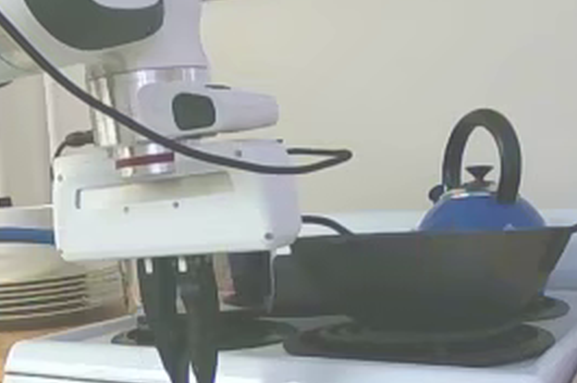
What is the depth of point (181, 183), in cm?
58.5
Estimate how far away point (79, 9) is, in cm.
48.3
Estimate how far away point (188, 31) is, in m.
0.58
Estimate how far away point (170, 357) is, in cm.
62.2
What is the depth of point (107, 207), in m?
0.62
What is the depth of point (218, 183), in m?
0.57
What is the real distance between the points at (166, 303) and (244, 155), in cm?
13.3
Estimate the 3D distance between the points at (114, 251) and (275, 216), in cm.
14.1
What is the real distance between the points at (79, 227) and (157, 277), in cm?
7.5
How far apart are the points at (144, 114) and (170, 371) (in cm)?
18.5
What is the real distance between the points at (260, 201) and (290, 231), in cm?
3.1
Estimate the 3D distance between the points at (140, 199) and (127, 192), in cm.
1.5
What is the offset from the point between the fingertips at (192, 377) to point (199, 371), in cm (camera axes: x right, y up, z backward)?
0.6, 0.6, 1.4
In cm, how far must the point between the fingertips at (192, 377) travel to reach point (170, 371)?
1.7
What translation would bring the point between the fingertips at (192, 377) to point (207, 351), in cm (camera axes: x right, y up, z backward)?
1.2, 2.0, 0.8
